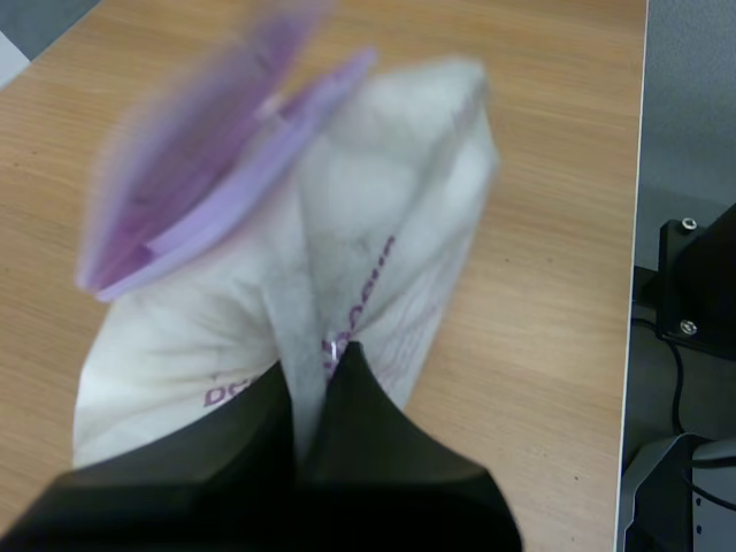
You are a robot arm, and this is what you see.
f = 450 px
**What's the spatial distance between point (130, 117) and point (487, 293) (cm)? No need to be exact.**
Around 27 cm.

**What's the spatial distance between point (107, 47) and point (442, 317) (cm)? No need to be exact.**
Around 34 cm.

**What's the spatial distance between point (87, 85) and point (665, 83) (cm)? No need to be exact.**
Around 72 cm.

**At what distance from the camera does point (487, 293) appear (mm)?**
About 248 mm from the camera.

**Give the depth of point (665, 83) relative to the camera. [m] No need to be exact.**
It's 0.64 m away.

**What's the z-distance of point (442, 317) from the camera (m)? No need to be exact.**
I'd say 0.24 m.

